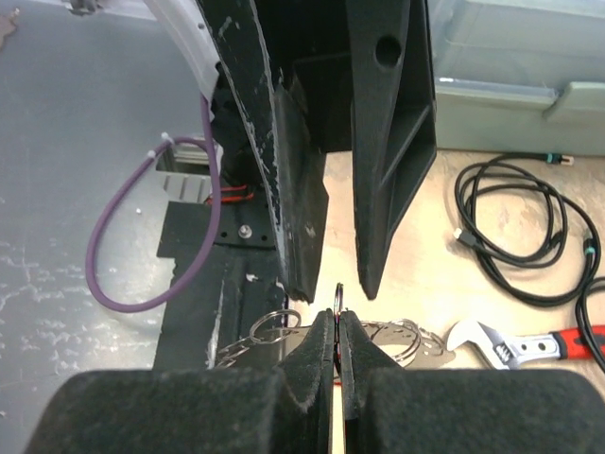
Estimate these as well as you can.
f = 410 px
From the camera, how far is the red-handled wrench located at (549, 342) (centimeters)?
39.2
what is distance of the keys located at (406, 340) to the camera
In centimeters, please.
39.2
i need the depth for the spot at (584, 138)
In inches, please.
20.1
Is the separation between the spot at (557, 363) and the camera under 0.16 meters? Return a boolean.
false
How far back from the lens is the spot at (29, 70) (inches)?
20.7
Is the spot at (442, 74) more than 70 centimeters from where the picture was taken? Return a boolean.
false
